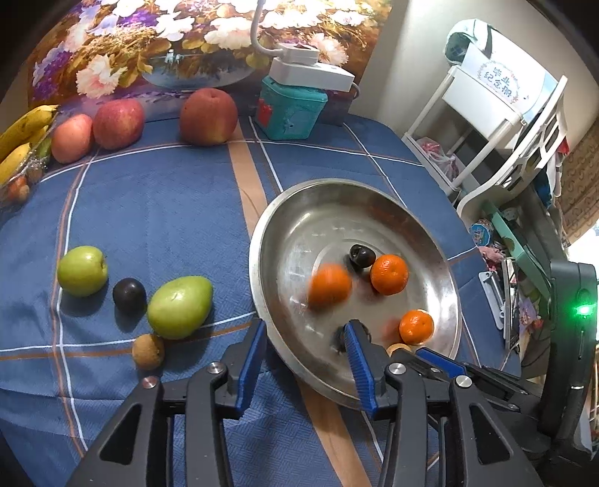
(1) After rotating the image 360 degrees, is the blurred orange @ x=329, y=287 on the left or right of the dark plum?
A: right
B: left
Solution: A
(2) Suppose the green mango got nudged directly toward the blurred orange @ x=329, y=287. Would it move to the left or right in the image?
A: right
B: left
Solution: A
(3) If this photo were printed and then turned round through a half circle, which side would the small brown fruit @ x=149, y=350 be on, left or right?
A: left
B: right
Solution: B
